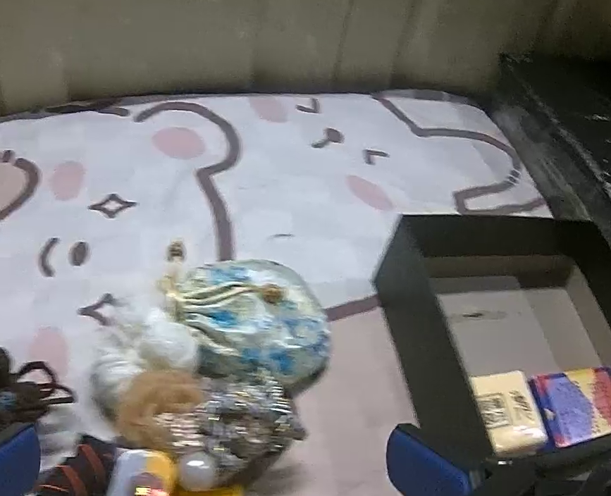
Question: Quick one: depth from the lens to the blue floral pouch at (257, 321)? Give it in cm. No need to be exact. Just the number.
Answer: 31

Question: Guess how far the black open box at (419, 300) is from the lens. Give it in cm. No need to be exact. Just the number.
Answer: 32

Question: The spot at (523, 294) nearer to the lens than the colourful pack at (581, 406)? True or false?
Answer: False

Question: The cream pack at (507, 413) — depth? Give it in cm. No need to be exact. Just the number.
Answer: 31

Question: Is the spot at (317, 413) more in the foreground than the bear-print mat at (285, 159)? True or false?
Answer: True

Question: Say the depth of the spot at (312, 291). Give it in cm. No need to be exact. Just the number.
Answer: 38

